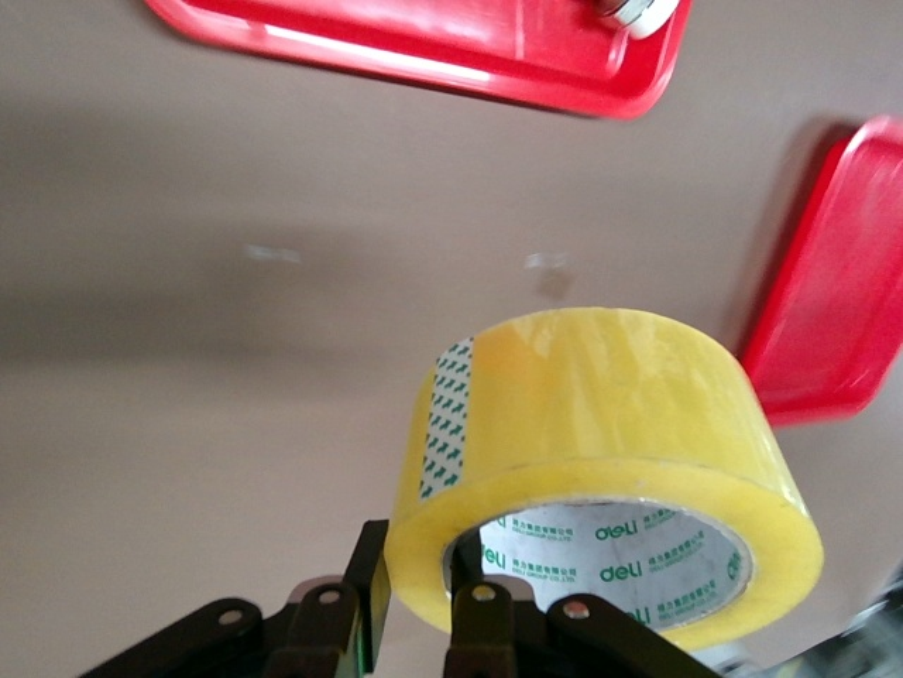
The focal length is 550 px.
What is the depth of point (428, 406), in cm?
14.2
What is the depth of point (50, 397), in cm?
34.6
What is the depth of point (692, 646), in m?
0.16
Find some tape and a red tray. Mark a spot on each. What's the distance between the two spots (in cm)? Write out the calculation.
Tape: pixel (600, 438), depth ≈ 10.8 cm
Red tray: pixel (541, 52), depth ≈ 36.7 cm
Difference across the image ≈ 21.8 cm
Depth difference = 36.7 - 10.8 = 25.9 cm
Distance = √(difference across the image² + depth difference²) = √(21.8² + 25.9²) = 33.9 cm
